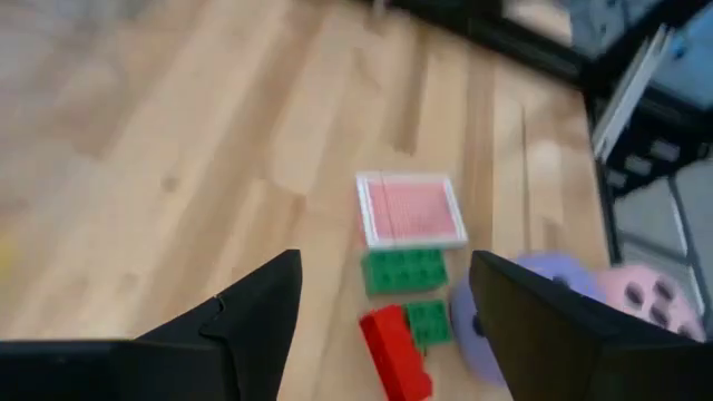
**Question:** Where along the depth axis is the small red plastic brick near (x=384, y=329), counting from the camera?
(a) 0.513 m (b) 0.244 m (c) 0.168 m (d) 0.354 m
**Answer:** b

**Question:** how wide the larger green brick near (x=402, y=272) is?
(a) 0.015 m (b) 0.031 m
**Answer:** b

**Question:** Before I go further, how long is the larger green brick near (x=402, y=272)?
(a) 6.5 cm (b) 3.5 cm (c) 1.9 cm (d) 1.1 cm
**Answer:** a

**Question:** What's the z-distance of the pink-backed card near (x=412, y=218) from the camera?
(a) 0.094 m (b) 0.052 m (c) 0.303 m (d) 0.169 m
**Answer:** c

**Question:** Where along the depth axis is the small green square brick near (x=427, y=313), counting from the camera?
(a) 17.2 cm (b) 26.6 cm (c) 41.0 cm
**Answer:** b

